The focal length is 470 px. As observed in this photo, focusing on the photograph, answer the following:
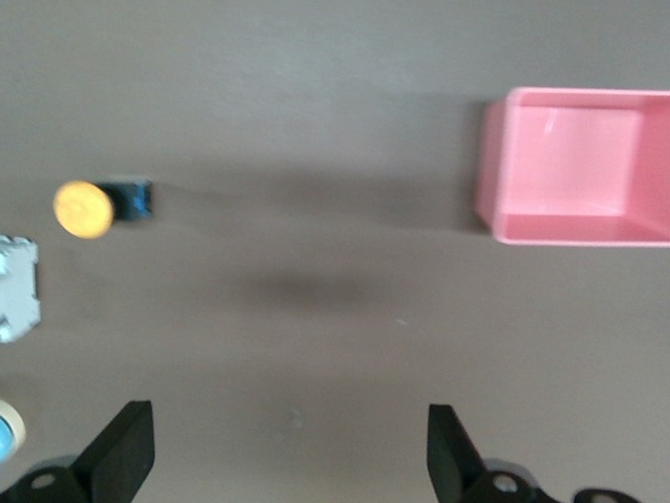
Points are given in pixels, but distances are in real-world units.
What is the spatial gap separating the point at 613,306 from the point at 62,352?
20.13 inches

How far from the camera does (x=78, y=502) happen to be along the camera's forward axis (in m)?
0.100

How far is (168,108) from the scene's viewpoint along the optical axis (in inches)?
14.74

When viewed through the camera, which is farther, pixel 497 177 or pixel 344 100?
pixel 344 100

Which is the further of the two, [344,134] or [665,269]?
[665,269]

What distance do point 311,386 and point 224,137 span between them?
0.240m

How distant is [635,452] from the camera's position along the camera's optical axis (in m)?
0.476

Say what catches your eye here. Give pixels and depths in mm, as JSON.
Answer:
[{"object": "pink box", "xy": [595, 171], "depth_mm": 401}, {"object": "yellow button", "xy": [84, 209], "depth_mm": 314}]

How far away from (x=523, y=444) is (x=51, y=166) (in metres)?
0.506

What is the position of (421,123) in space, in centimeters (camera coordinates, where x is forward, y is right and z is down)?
(38.6, 7.1, -10.5)

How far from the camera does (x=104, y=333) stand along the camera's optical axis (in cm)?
42.2

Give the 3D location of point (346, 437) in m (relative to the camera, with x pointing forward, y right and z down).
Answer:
(0.459, 0.011, 0.182)

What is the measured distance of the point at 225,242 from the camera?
0.405 m

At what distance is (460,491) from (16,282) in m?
0.392

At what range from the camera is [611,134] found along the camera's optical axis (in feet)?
1.287

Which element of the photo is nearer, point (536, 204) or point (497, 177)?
point (497, 177)

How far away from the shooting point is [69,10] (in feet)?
1.157

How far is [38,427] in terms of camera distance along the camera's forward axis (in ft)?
1.460
